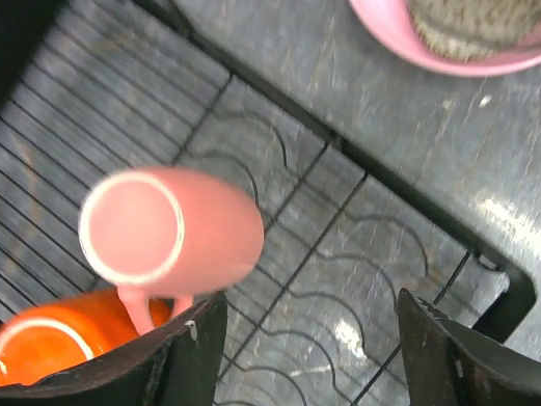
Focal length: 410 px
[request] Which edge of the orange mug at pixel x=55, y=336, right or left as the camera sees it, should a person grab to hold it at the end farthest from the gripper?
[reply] left
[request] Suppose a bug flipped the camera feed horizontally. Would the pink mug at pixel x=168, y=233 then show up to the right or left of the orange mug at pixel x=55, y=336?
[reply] left
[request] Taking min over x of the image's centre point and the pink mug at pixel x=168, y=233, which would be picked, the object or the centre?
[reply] the object
